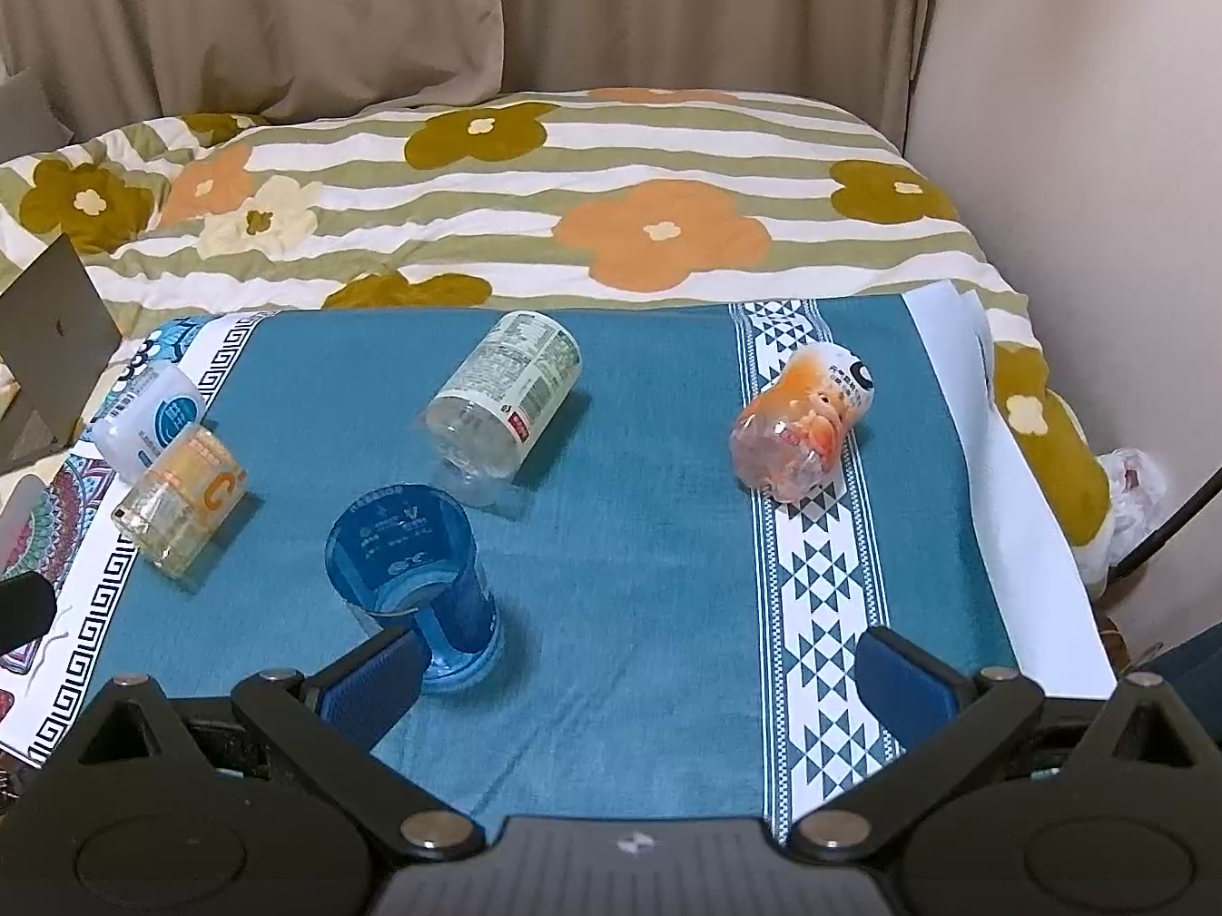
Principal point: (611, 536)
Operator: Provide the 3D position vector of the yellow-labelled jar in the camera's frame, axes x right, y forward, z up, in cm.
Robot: (-25.6, 32.7, -1.4)
